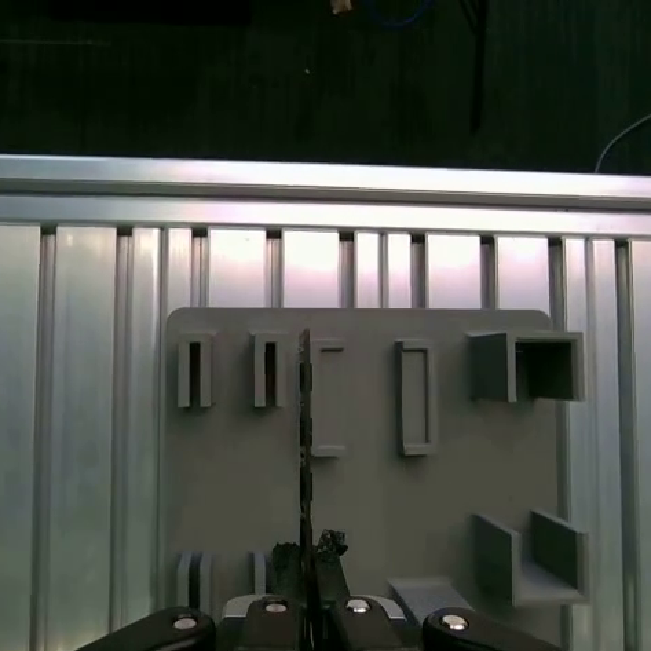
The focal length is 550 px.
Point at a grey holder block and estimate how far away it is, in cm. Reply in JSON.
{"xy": [541, 571], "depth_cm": 26.8}
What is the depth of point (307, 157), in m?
1.105
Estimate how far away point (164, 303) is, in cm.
28.6
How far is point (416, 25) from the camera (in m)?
1.147
